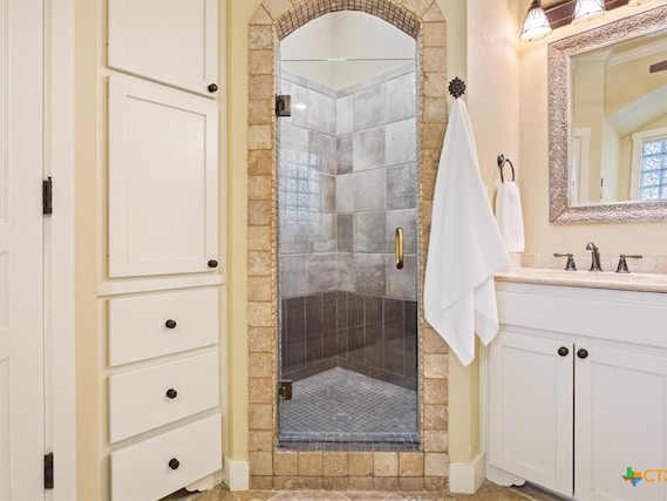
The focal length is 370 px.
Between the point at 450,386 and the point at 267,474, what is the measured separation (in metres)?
0.88

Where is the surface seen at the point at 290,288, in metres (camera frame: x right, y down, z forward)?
(-0.26, 0.23, 2.27)

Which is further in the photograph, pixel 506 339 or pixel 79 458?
pixel 506 339

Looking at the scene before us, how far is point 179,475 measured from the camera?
1514mm

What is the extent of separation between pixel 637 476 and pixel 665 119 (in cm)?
150

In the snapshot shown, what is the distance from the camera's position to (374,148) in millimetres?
2497

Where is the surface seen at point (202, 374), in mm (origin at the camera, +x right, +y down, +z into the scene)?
(-546, 519, 1576)

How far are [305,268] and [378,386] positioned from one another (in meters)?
0.87

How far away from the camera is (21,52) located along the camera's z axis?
3.74 feet

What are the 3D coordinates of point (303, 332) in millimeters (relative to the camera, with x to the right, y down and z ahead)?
(-192, 522, 2376)

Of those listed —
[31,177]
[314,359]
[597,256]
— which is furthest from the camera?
[314,359]

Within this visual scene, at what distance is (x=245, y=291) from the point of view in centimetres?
163

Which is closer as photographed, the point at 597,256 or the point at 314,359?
the point at 597,256

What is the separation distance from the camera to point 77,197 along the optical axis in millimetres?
1260

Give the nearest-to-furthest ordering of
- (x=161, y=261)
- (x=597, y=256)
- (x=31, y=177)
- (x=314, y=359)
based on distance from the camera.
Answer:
(x=31, y=177), (x=161, y=261), (x=597, y=256), (x=314, y=359)

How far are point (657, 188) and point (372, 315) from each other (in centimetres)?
164

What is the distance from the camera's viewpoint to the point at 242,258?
1.63 metres

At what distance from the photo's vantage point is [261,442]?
5.33 ft

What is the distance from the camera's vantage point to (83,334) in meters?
1.28

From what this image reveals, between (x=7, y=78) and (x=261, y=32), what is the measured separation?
91cm

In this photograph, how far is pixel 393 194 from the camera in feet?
7.82

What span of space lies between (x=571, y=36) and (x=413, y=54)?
2.65 feet
